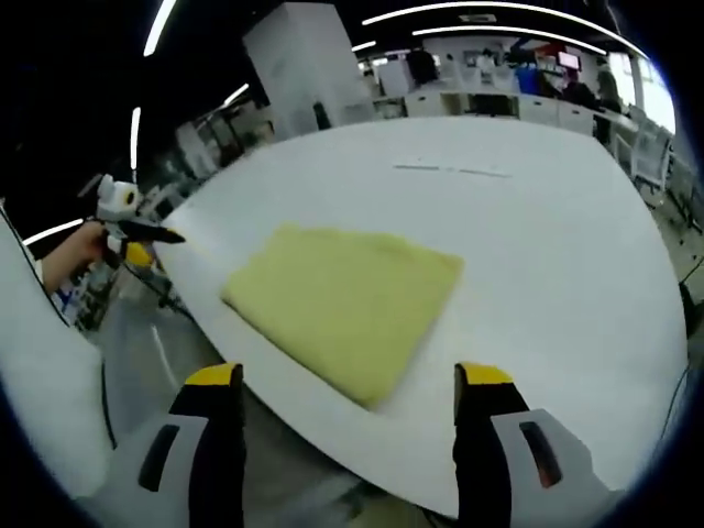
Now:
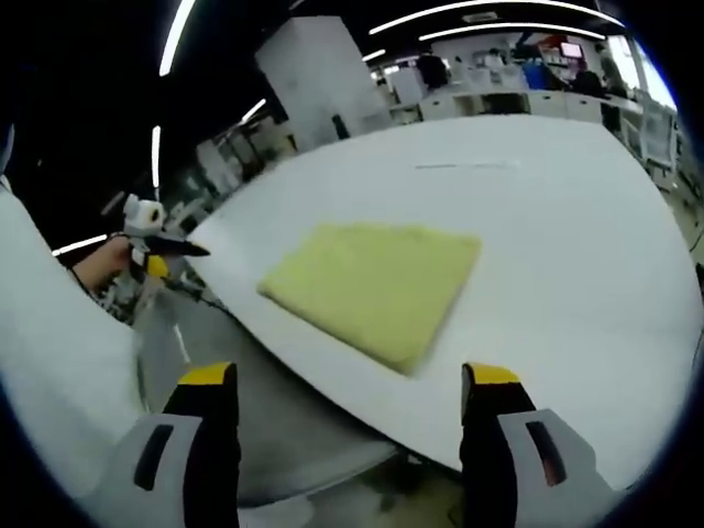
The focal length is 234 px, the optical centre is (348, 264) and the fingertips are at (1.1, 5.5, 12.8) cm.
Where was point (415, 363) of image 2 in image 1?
[384, 400]
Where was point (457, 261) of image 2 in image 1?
[434, 283]
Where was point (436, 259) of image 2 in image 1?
[411, 278]
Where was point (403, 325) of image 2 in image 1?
[371, 355]
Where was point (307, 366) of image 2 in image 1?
[268, 390]
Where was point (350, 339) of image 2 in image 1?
[312, 365]
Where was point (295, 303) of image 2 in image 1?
[257, 315]
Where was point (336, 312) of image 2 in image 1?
[298, 333]
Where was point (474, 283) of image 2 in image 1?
[453, 310]
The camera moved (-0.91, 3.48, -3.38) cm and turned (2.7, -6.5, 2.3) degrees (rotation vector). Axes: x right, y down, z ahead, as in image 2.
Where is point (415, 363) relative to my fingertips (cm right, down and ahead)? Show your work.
Match in image 1: (384, 400)
Lens distortion: too large to triangulate
Depth ≈ 22.2 cm
Right of the camera ≈ 7.0 cm
Down from the camera ≈ 10.4 cm
Offset = (right, down, depth) − fingertips = (7.0, 10.4, 22.2) − (1.1, 5.5, 12.8) = (5.9, 4.9, 9.4) cm
Is that point where the fingertips would close? no
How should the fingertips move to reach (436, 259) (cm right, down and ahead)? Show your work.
Match in image 1: (411, 278)
Lens distortion: small
With the camera's turn undone = (411, 278) rotated by (-2.7, 6.5, -2.3) degrees = (442, 287)
Parallax in y = 287 − 259 = 28 px
Pixels from centre = 287 − 264 = 23 px
Depth = (focal length × move down − pixels from centre × move ahead) / parallax = (234 × 3.48 − 23 × (-3.38)) / 28 = (814.32 − (-77.74)) / 28 = 892.06 / 28 = 31.9 cm
Right of the camera ≈ 12.6 cm
Down from the camera ≈ -0.8 cm
Offset = (right, down, depth) − fingertips = (12.6, -0.8, 31.9) − (1.1, 5.5, 12.8) = (11.5, -6.3, 19.1) cm
Is that point where the fingertips would close? no
